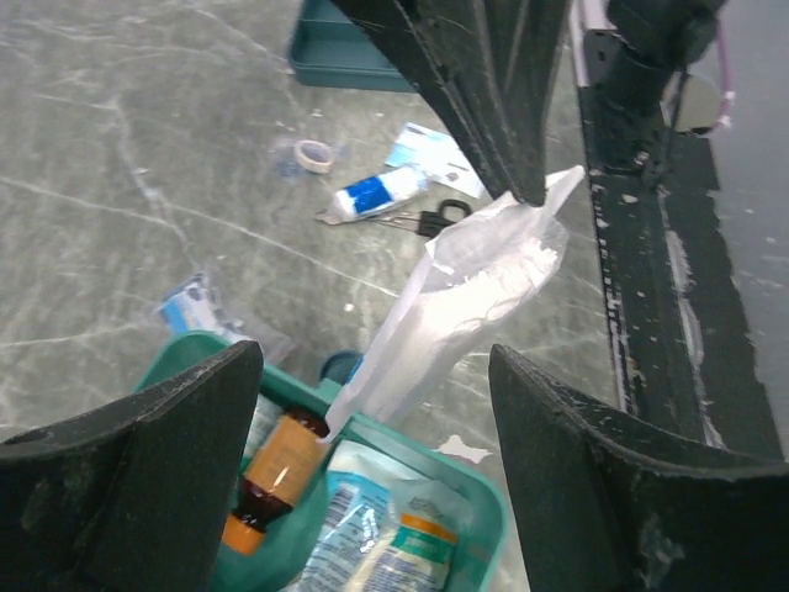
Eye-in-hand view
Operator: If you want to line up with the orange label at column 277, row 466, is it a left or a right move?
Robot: left
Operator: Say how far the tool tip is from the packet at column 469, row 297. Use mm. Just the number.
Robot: 29
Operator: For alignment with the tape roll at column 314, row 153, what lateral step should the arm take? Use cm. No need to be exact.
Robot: left 8
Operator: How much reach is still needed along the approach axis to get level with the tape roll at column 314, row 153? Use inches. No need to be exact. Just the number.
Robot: 13
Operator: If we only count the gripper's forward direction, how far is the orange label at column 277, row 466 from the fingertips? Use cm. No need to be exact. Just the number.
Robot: 4
